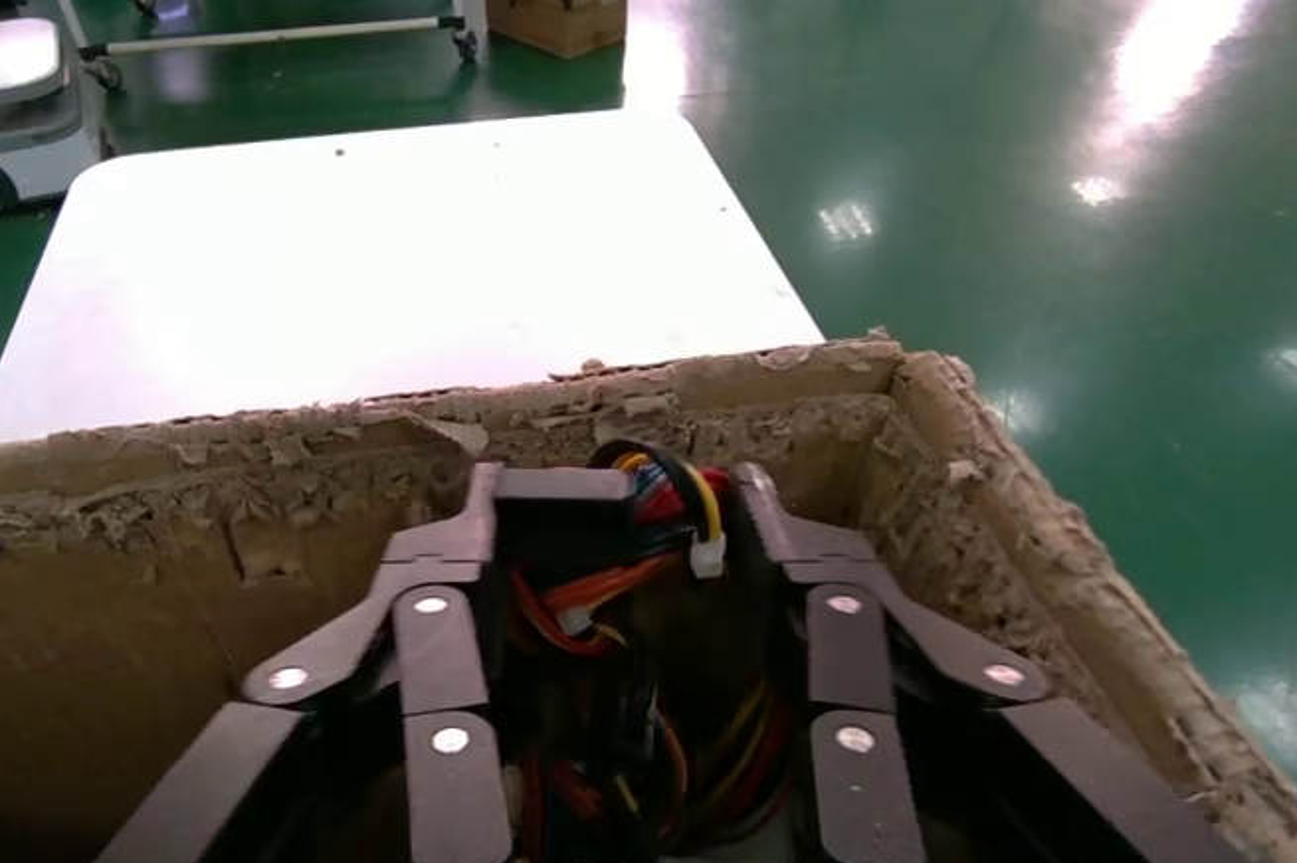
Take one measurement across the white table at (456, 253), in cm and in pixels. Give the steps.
Actual size ≈ 56.9 cm
Opposite edges: (22, 304), (750, 220)
Size in the image = √((750 − 22)² + (304 − 220)²) = 733 px
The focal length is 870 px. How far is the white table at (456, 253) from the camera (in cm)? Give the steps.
Distance from the camera = focal length × actual size ÷ size in the image = 870 × 56.9 ÷ 733 = 67.5 cm
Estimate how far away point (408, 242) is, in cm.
69.1
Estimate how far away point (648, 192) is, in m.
0.73
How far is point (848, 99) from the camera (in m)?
2.41
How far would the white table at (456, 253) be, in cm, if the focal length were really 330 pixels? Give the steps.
Distance from the camera = focal length × actual size ÷ size in the image = 330 × 56.9 ÷ 733 = 25.6 cm
